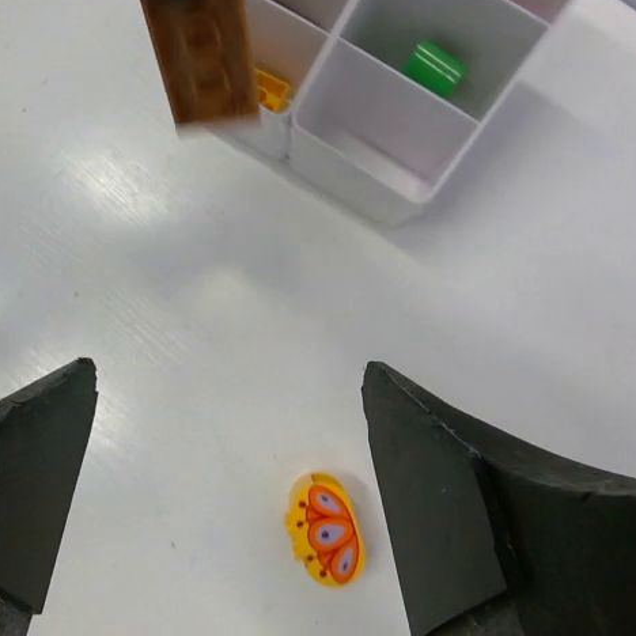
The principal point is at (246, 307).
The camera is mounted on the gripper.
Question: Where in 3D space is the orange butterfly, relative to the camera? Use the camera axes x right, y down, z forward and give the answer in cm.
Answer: (4.6, 13.0, 32.5)

